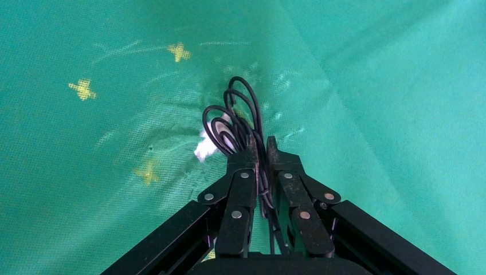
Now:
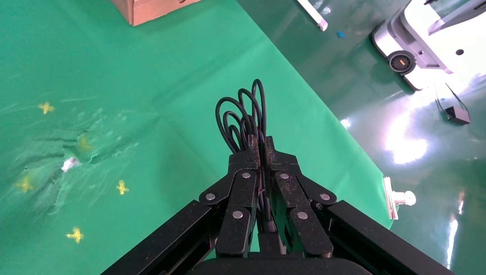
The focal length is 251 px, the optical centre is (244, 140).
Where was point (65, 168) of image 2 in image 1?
[201, 155]
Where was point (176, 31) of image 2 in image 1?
out of view
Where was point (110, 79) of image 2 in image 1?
[269, 16]
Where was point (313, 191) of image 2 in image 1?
on the gripper
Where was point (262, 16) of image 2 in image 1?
out of view
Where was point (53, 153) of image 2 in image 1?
[185, 127]
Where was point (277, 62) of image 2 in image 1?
out of view
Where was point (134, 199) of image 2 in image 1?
hidden
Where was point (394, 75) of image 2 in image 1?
out of view
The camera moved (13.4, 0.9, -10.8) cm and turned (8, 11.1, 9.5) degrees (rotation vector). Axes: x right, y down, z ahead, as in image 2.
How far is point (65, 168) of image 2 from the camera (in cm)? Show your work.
In image 1: (201, 155)
Lens distortion: small
With the camera's turn undone = (201, 155) rotated by (-8, -11.1, -9.5) degrees = (154, 204)
Parallax in x = 154 - 65 = 89 px
Pixels from centre = 154 - 244 = -90 px
Depth = (focal length * move right - pixels from centre * move ahead) / parallax = (251 * 13.4 - (-90) * (-10.8)) / 89 = (3363.4 - 972) / 89 = 2391.4 / 89 = 26.9 cm
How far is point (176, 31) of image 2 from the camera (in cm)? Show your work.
In image 1: out of view, so can't triangulate
Depth by eye ≈ 37.2 cm
